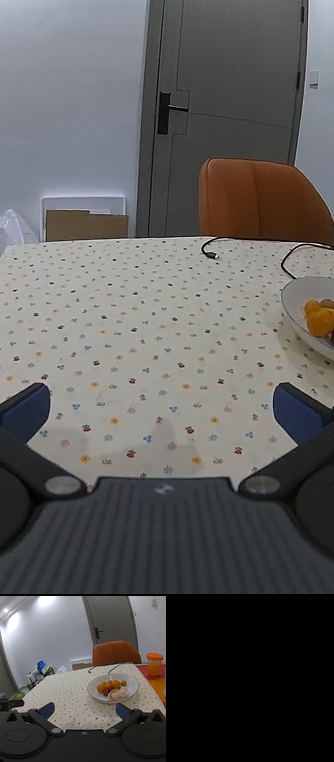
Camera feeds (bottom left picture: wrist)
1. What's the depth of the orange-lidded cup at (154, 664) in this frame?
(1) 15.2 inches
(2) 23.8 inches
(1) 15.2 inches
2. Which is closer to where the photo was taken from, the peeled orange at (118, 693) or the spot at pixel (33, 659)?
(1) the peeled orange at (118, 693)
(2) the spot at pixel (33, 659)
(1) the peeled orange at (118, 693)
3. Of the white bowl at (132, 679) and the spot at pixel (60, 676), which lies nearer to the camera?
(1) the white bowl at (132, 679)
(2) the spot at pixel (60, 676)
(1) the white bowl at (132, 679)
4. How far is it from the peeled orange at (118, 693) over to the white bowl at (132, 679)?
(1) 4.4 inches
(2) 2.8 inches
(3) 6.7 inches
(1) 4.4 inches
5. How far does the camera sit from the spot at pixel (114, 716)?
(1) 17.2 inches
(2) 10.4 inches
(2) 10.4 inches
